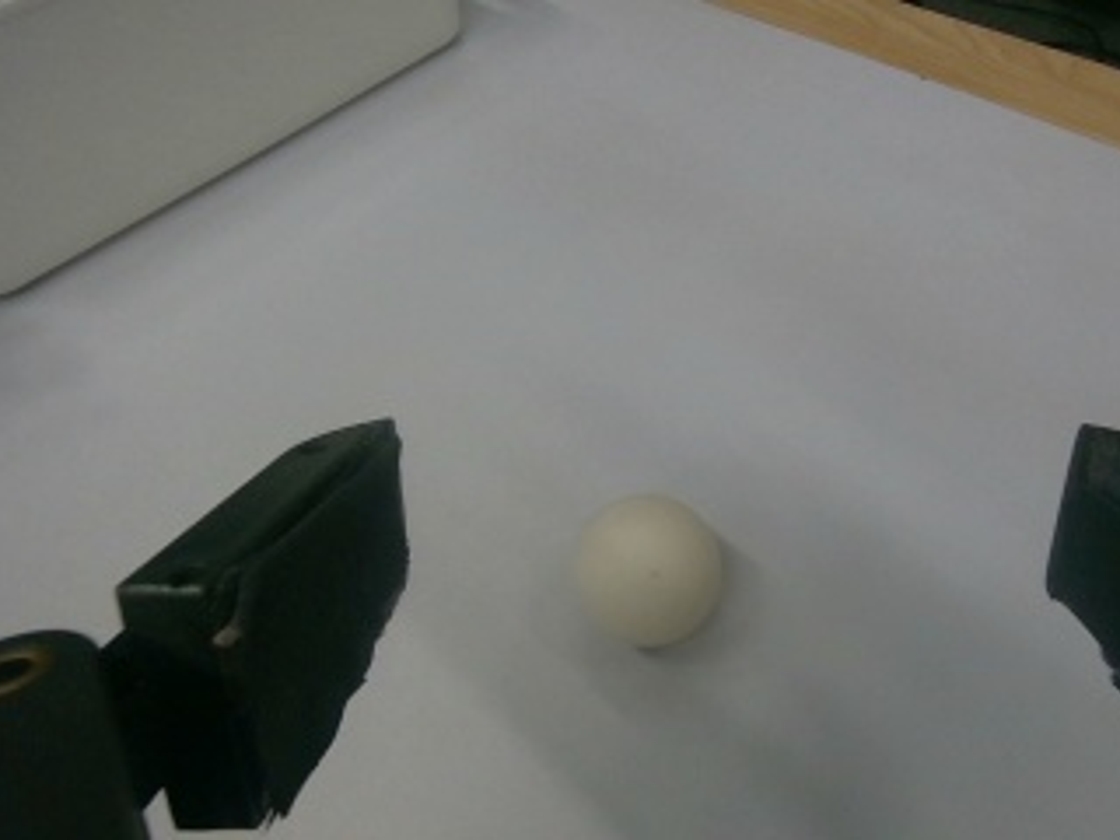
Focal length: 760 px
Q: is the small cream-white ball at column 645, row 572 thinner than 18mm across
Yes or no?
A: no
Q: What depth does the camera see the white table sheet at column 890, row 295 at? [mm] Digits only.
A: 287
